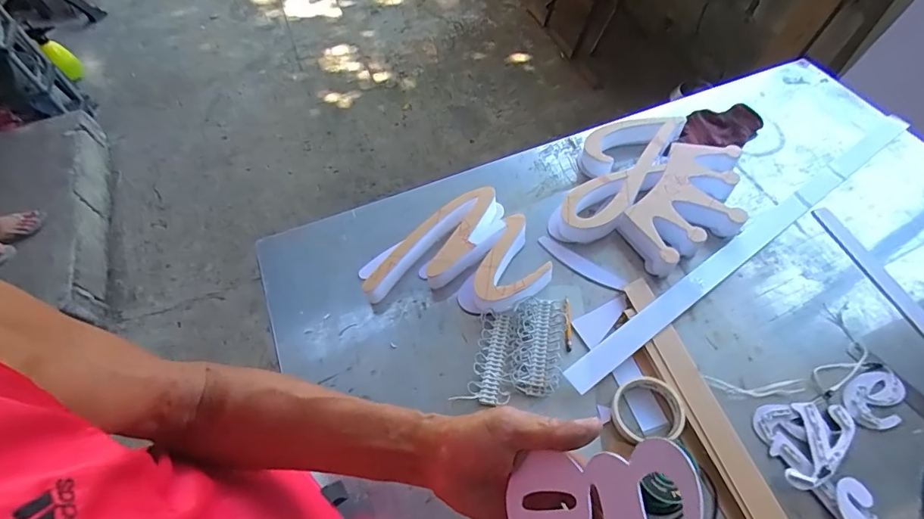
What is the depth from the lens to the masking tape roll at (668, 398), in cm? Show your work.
Opposite edges: (610, 411), (684, 411)
Real span across the line of sight: about 9.9 cm
Span in the image = 684 - 610 = 74 px
Focal length: about 460 px
Distance = focal length * real span / span in the image = 460 * 9.9 / 74 = 61.5 cm
